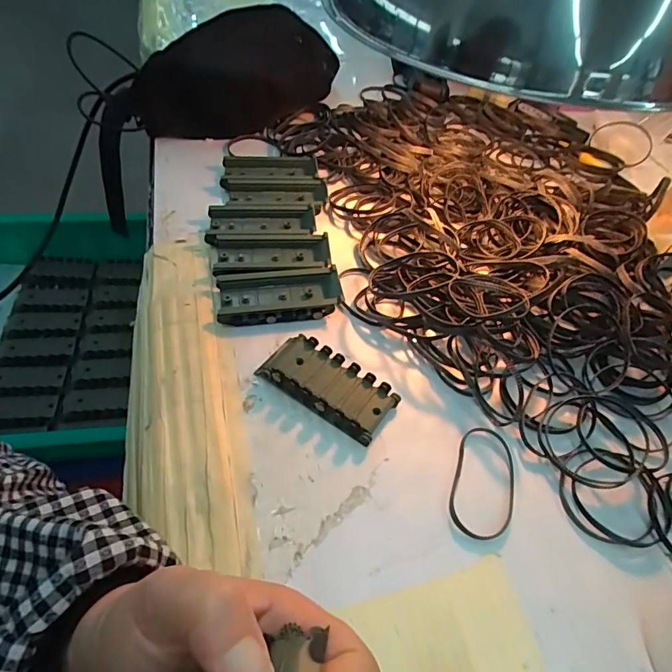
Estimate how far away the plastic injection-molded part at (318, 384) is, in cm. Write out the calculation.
Edge pixels: (276, 350), (383, 420)
True span: about 9.0 cm
Apparent span = sqrt((383 - 276)^2 + (420 - 350)^2) = 128 px
Focal length: about 470 px
Depth = focal length * true span / apparent span = 470 * 9.0 / 128 = 33.0 cm
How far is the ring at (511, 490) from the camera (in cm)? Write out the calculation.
Edge pixels: (494, 430), (472, 539)
True span: about 7.1 cm
Apparent span = sqrt((494 - 472)^2 + (539 - 430)^2) = 111 px
Depth = focal length * true span / apparent span = 470 * 7.1 / 111 = 30.1 cm
